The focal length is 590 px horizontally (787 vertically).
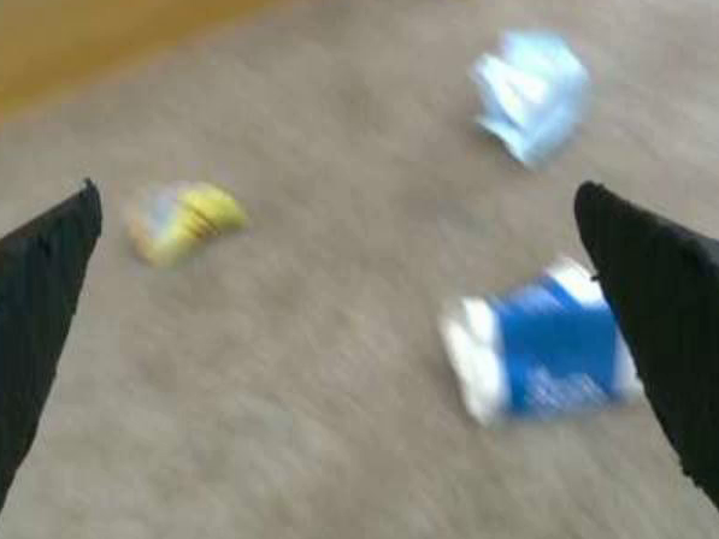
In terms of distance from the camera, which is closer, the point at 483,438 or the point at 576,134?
the point at 483,438

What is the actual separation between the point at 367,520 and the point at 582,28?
0.56 metres

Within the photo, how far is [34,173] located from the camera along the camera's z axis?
0.61m

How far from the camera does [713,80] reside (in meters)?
0.64

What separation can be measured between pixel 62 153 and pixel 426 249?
16.58 inches

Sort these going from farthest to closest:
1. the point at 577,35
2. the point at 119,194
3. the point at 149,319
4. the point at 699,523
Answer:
the point at 577,35
the point at 119,194
the point at 149,319
the point at 699,523

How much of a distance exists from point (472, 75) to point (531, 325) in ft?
1.15

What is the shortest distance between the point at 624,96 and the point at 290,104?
35.5cm

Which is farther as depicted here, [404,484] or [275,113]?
[275,113]

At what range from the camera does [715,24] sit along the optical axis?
0.71 metres

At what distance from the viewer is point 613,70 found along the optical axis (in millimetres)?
666

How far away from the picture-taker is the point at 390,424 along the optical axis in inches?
16.17

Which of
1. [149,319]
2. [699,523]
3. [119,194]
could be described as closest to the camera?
[699,523]

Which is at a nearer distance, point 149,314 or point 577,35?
point 149,314

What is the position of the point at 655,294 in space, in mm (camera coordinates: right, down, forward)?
(50, 3, 106)

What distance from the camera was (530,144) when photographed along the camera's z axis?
1.836 ft

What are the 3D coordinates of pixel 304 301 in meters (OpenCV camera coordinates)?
(-0.047, 0.019, 0.480)

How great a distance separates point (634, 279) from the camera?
112mm

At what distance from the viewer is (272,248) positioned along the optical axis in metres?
0.52

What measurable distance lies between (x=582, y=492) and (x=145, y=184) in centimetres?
44.5

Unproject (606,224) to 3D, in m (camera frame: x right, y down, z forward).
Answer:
(0.048, -0.007, 0.120)

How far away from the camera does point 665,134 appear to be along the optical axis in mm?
591

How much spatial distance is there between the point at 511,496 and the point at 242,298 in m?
0.23
